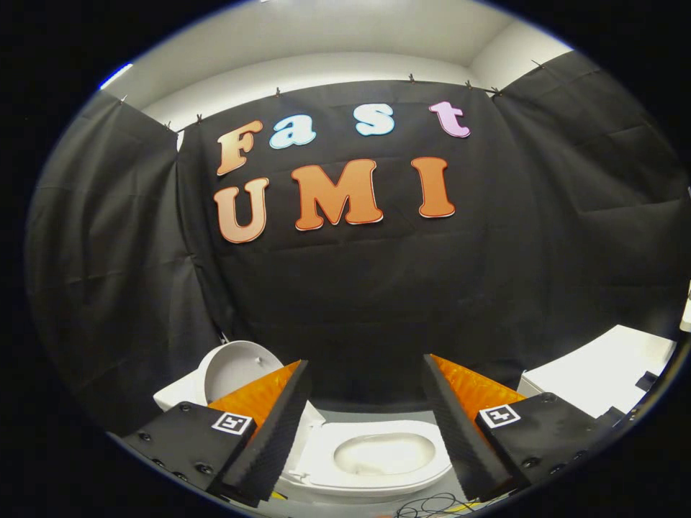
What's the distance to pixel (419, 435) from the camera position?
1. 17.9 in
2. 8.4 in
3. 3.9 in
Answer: 1
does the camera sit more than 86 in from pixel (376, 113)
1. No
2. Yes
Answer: 1
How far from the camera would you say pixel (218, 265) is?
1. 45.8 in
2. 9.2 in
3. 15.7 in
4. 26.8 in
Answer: 1
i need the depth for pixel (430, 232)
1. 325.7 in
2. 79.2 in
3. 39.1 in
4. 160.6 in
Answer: 3
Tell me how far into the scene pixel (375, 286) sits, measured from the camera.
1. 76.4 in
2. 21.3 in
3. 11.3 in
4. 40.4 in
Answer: 4
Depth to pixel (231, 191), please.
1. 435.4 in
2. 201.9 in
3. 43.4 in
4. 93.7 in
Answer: 3
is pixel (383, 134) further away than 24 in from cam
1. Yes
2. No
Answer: 1
